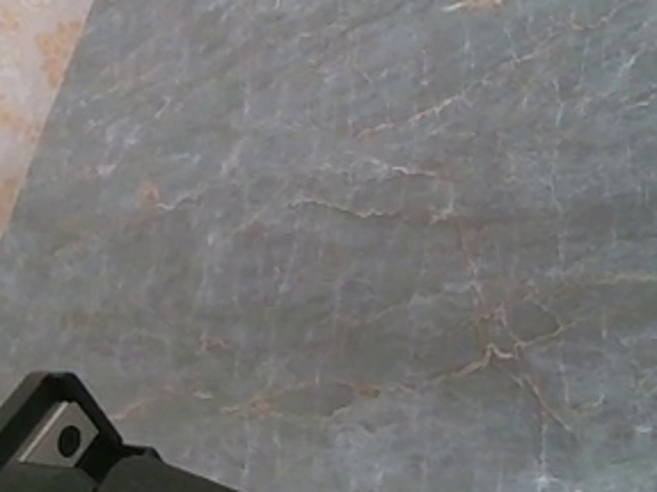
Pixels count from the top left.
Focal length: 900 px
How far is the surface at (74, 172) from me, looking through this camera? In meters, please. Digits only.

0.61

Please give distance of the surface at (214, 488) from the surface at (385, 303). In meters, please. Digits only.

0.25

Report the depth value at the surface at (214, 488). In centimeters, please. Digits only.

14

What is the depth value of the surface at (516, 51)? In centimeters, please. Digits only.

38

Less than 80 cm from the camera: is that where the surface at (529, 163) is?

Yes.

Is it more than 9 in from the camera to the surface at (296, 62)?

Yes.

